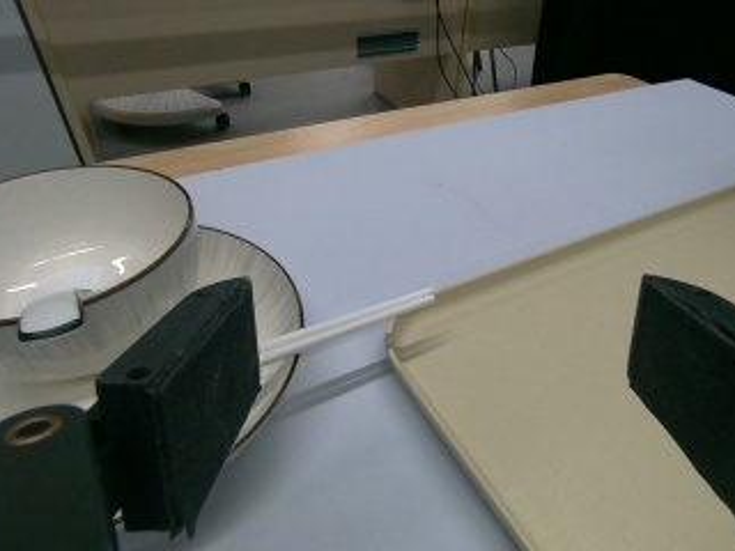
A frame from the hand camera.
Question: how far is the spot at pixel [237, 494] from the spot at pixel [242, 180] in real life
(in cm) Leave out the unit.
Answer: 25.5

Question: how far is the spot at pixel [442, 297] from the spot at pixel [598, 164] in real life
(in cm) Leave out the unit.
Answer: 24.6

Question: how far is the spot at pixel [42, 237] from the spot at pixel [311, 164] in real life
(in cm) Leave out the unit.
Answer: 21.4

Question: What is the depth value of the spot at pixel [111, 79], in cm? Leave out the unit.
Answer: 124.1

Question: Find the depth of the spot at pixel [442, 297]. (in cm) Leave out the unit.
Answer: 28.1

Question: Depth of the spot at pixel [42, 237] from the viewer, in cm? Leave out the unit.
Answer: 25.1

